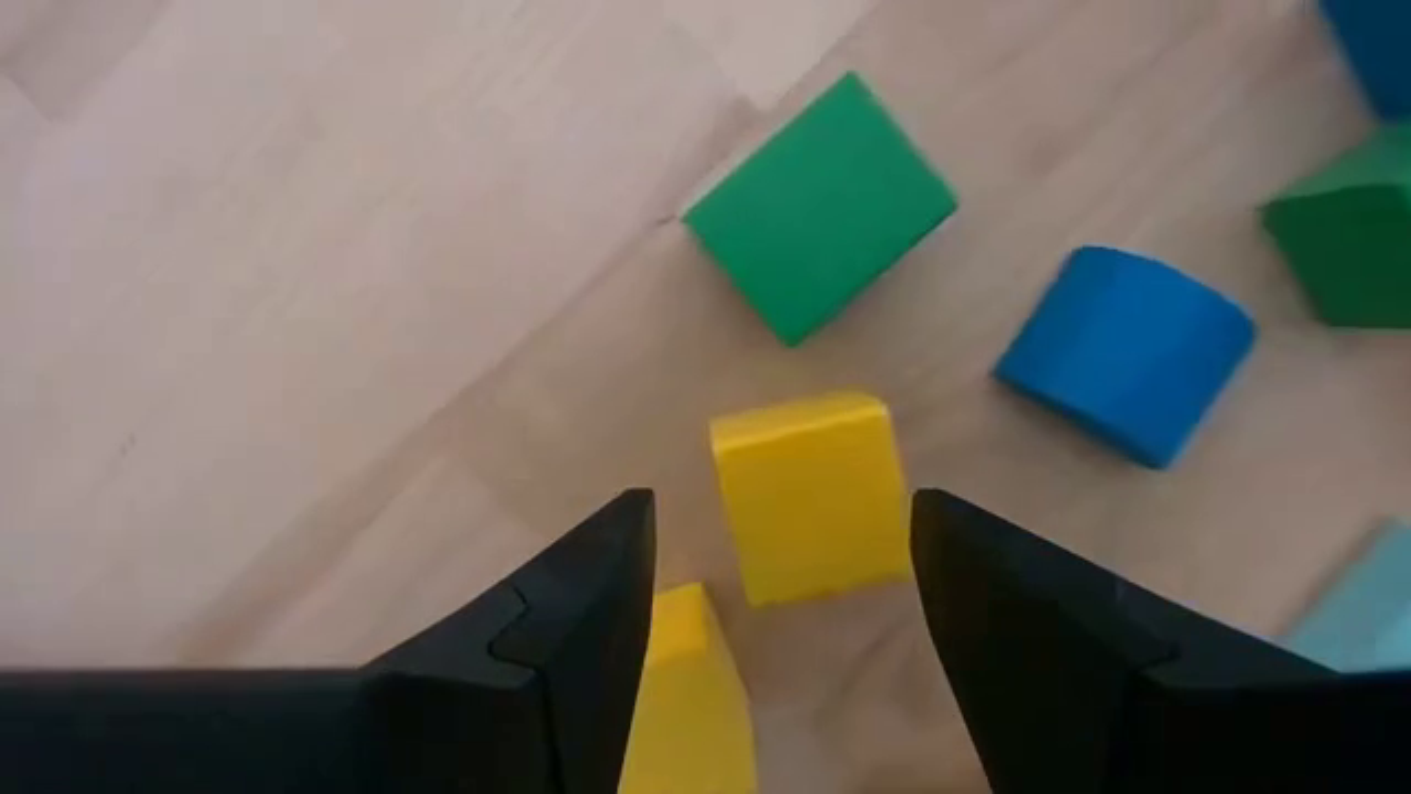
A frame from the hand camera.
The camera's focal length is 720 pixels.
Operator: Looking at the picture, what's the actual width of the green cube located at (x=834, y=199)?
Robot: Roughly 3.6 centimeters.
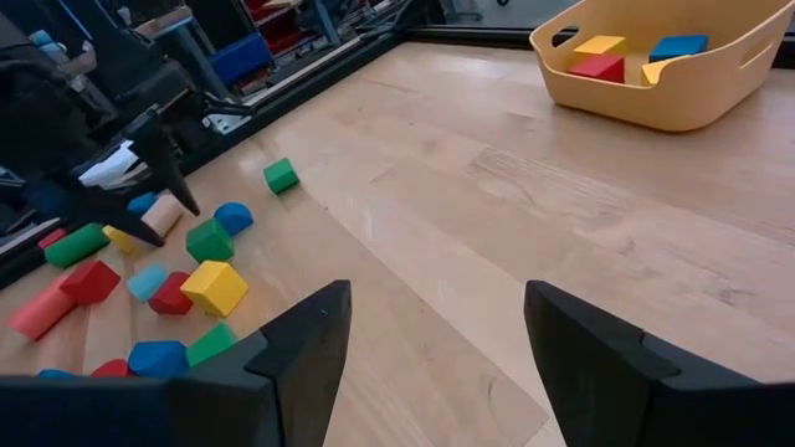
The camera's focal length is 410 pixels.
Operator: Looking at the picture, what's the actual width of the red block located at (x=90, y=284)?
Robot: Roughly 4.1 centimeters.
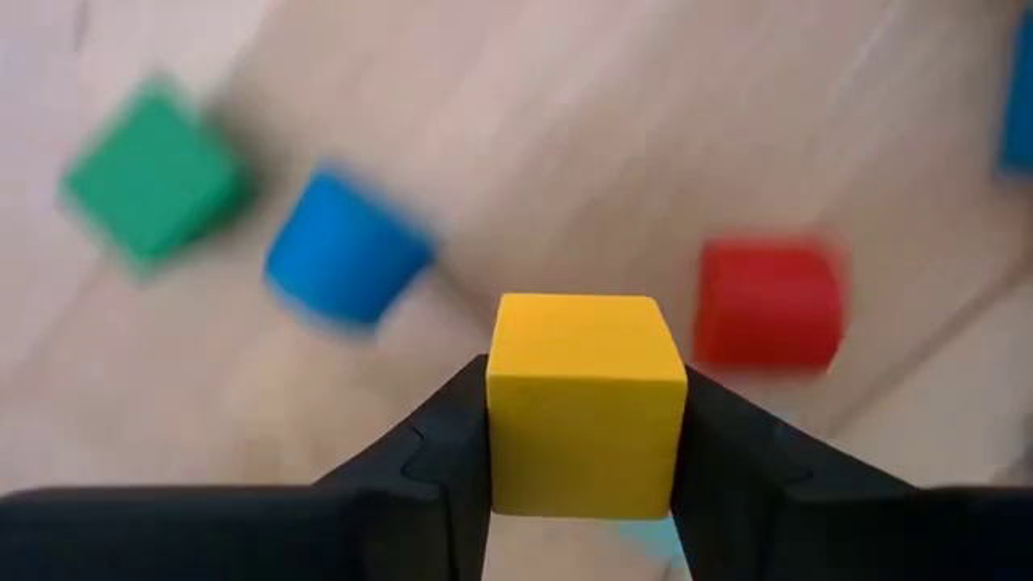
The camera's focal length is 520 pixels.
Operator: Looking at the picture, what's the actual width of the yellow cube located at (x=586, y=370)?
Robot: Roughly 3.0 centimeters.
